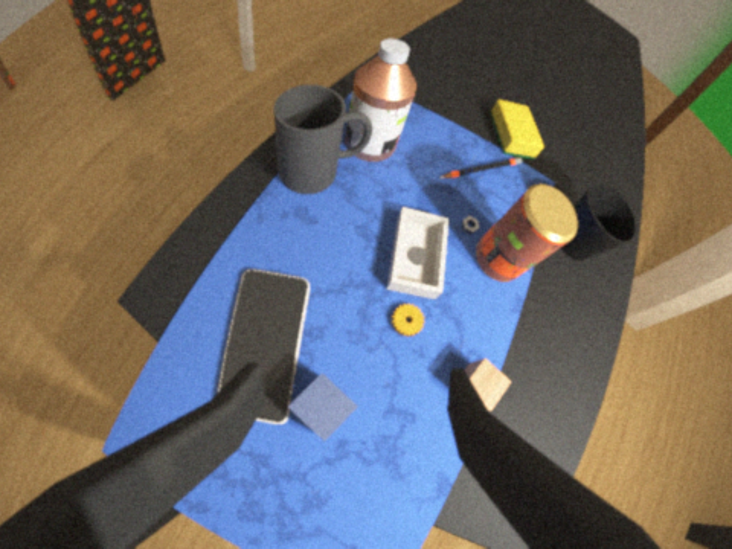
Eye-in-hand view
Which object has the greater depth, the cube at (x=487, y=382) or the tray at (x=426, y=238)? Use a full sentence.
Between the cube at (x=487, y=382) and the tray at (x=426, y=238), the object deeper in the scene is the tray.
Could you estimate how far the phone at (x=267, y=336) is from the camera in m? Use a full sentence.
From the viewpoint of this photo, the phone at (x=267, y=336) is 0.340 m away.
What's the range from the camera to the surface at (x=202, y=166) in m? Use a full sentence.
The z-distance from the camera to the surface at (x=202, y=166) is 1.389 m.
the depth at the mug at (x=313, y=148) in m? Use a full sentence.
From where the picture was taken, the mug at (x=313, y=148) is about 0.336 m away.
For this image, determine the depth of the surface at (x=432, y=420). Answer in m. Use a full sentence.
The surface at (x=432, y=420) sits 0.341 m from the camera.
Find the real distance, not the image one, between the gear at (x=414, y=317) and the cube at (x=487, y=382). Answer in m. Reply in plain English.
Straight-line distance, the gear at (x=414, y=317) to the cube at (x=487, y=382): 0.101 m.
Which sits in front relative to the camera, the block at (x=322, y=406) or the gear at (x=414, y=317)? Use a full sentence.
Between the gear at (x=414, y=317) and the block at (x=322, y=406), the nearer to the camera turns out to be the block.
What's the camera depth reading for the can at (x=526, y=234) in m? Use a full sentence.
Measured from the camera, the can at (x=526, y=234) is 0.314 m away.
